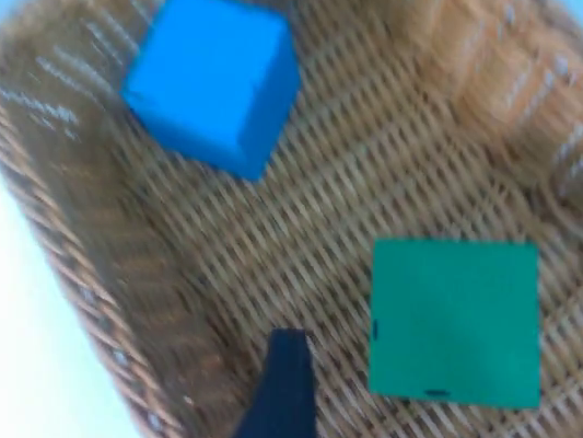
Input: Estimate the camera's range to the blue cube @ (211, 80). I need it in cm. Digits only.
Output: 25.0
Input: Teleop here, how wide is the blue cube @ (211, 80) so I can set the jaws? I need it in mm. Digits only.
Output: 69
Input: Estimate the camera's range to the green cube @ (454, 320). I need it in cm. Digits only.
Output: 21.0
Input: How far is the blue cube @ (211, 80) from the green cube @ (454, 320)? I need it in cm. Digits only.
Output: 11.9
